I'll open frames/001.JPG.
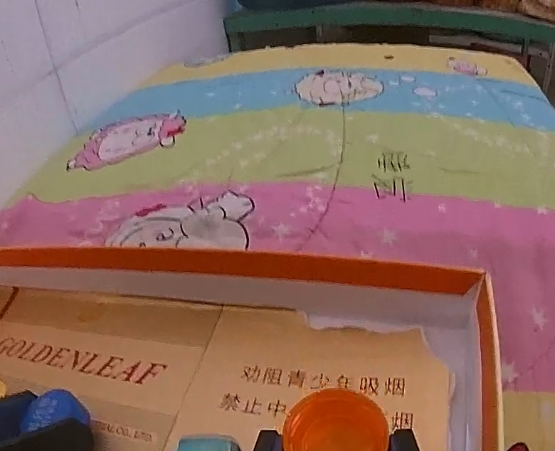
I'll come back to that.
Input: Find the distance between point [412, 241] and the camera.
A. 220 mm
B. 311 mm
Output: A. 220 mm
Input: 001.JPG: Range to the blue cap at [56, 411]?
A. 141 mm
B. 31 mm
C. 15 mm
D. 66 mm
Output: A. 141 mm
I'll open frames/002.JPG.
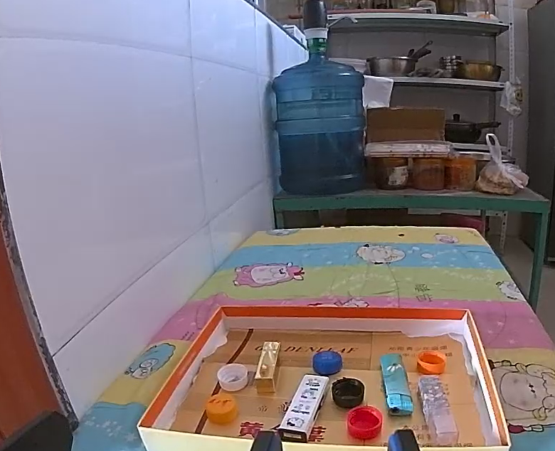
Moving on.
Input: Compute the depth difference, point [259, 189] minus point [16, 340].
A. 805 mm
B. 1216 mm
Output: A. 805 mm
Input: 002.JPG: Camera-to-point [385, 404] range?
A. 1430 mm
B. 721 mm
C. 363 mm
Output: C. 363 mm
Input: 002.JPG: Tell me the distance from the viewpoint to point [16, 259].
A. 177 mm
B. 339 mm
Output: B. 339 mm
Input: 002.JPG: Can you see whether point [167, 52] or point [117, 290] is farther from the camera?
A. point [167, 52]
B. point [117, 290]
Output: A. point [167, 52]
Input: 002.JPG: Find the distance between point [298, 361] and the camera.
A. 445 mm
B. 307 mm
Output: A. 445 mm
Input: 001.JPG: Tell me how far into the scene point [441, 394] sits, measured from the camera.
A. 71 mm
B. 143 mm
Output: B. 143 mm
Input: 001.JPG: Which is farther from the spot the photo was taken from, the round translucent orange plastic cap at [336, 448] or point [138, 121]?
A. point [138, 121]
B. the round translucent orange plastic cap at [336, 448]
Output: A. point [138, 121]
